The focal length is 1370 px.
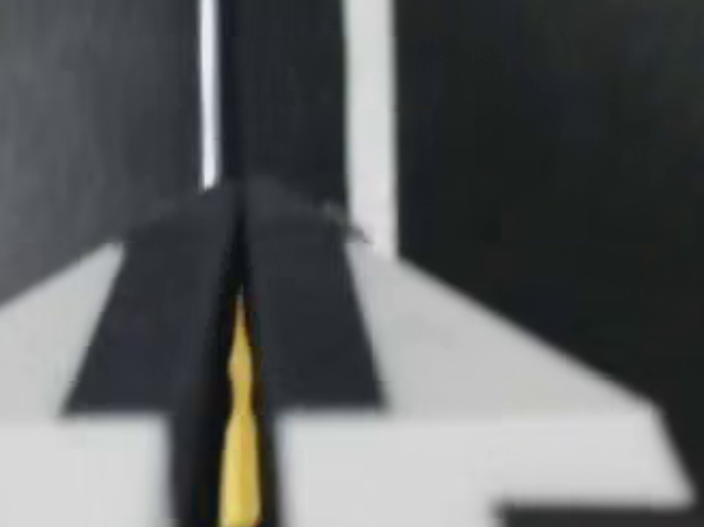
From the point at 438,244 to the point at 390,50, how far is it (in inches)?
1.73

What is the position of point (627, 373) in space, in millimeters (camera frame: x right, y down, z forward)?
(57, 23, 293)

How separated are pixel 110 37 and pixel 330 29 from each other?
0.159 ft

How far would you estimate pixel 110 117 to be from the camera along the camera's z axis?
0.295m

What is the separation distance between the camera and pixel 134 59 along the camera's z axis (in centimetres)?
29.7

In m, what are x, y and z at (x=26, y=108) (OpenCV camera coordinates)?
(-0.071, -0.034, 0.295)

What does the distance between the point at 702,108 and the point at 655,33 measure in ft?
0.063

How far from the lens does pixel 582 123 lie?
0.300 meters

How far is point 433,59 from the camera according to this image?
11.85 inches

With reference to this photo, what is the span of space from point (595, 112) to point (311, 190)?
0.208ft

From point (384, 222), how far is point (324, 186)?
1.5 centimetres

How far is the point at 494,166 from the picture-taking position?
0.298m

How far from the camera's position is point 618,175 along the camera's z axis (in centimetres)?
29.9

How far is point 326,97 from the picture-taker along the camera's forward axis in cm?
29.8

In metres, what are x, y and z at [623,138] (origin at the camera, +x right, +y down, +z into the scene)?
(0.058, -0.027, 0.300)

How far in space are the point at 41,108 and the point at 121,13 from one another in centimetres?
2.8

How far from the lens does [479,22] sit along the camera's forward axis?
303mm

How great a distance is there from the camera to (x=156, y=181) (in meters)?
0.294
